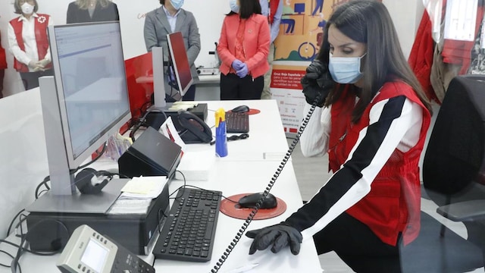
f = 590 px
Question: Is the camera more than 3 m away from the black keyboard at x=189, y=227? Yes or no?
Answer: no

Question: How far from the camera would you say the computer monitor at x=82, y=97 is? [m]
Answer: 1.67

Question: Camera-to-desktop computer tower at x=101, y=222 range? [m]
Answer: 1.58

